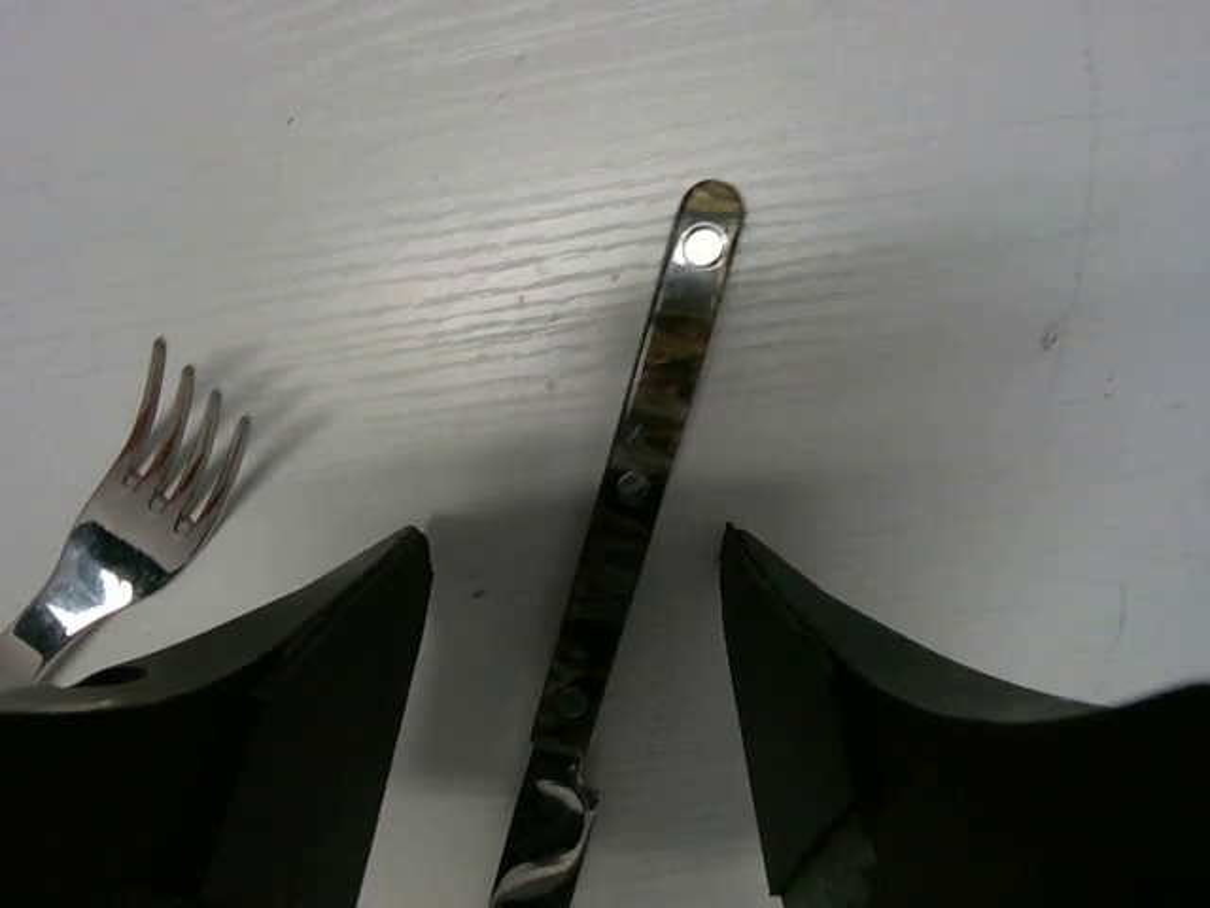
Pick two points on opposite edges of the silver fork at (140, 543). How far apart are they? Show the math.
Actual size ≈ 2.5 cm
Endpoints: (82, 513), (184, 567)
Size in pixels = sqrt((184 - 82)^2 + (567 - 513)^2) = 115 px
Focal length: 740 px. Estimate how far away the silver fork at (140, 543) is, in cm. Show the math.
Distance = focal length * actual size / size in pixels = 740 * 2.5 / 115 = 16.1 cm
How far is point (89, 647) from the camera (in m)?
0.164
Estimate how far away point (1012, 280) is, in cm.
14.0
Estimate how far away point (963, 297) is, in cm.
14.1
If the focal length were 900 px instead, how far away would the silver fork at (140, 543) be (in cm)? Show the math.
Distance = focal length * actual size / size in pixels = 900 * 2.5 / 115 = 19.6 cm
